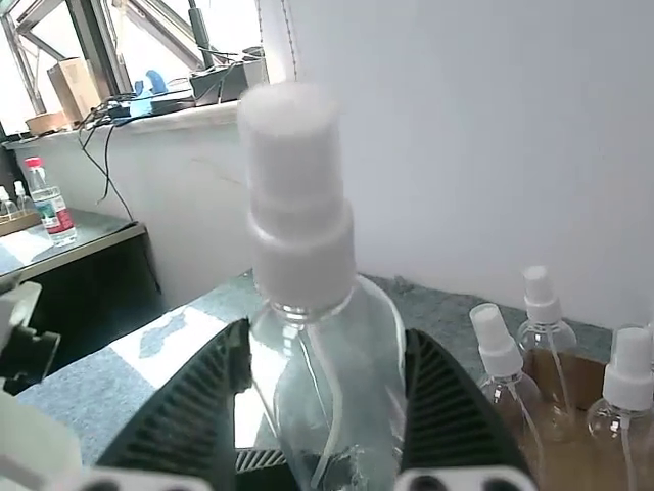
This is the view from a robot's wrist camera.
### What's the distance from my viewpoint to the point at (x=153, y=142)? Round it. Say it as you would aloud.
One hundred twenty-five centimetres.

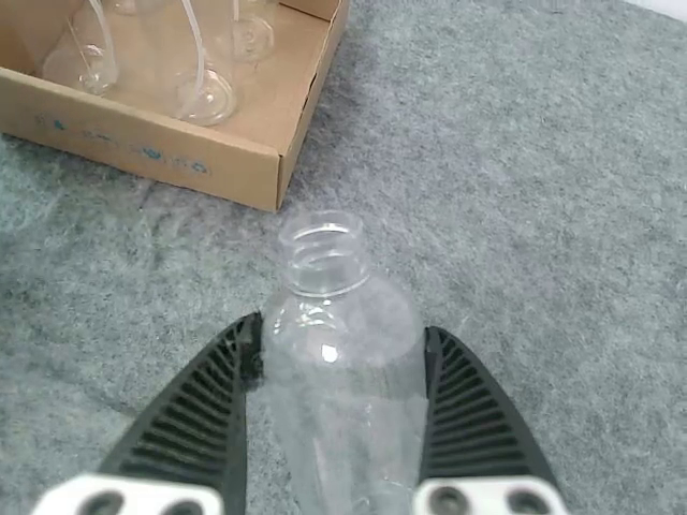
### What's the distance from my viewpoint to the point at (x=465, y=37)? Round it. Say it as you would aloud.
Thirty-four centimetres.

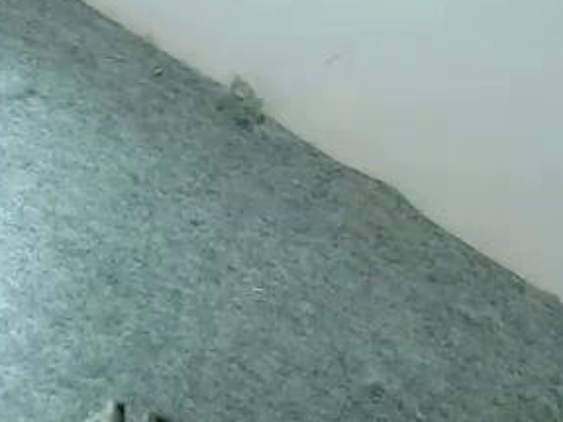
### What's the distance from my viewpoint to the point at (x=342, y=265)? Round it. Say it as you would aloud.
Forty-two centimetres.

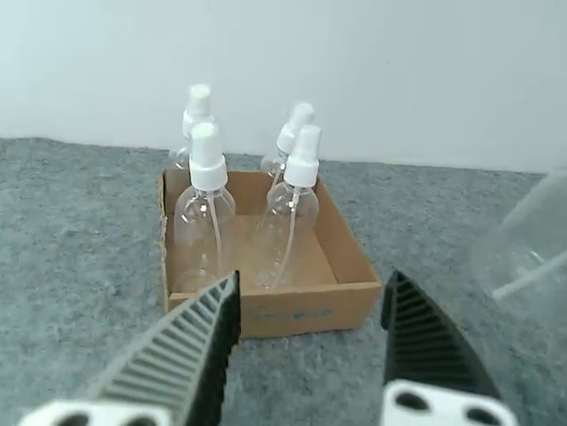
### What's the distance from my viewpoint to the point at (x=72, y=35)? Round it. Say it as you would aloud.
Forty-two centimetres.

